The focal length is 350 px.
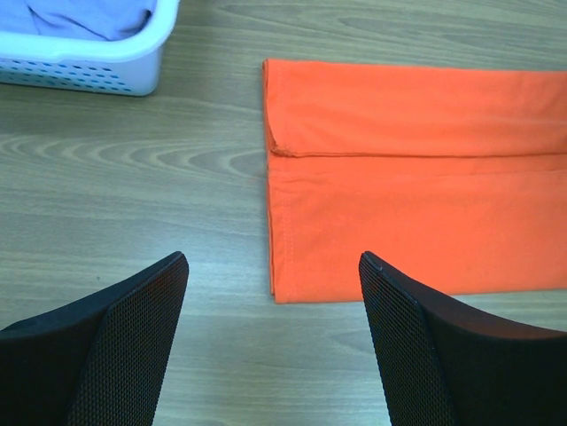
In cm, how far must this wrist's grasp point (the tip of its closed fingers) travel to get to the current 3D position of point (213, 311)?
15.2

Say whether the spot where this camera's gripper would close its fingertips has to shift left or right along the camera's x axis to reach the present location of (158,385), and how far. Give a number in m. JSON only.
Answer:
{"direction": "left", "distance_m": 0.037}

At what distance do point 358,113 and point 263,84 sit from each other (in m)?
0.094

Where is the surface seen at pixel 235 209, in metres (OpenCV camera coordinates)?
(-0.044, -0.007, 0.301)

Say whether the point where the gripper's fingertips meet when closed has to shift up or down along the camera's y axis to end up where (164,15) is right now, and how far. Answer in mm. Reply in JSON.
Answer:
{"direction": "up", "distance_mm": 146}

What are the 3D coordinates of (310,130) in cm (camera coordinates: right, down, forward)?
(2.3, -8.1, 32.0)

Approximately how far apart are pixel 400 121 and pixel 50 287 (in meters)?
0.339

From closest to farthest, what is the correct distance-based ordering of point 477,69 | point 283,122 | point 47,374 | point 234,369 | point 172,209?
point 47,374
point 234,369
point 172,209
point 283,122
point 477,69

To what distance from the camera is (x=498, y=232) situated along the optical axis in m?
0.323

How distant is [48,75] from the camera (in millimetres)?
271

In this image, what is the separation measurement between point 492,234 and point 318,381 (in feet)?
0.682

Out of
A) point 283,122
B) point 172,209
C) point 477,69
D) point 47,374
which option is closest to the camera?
point 47,374

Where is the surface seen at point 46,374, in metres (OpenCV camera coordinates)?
(-0.044, 0.029, 0.062)

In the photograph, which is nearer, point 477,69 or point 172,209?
point 172,209

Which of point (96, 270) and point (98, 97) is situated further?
point (98, 97)

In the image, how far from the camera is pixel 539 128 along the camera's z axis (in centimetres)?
35.6

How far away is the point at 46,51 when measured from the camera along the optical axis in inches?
8.08

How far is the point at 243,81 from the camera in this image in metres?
0.333

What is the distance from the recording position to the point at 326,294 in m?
0.291

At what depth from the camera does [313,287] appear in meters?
0.290

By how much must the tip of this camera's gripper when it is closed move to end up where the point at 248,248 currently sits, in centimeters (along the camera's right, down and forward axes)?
(-2.6, 0.9, 14.6)

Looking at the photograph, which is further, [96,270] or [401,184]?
[401,184]

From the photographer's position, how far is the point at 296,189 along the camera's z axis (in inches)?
12.14

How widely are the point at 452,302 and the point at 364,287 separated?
0.169ft

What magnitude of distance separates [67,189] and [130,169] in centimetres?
5.3

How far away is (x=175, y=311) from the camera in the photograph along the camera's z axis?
133mm

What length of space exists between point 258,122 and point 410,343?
0.271 m
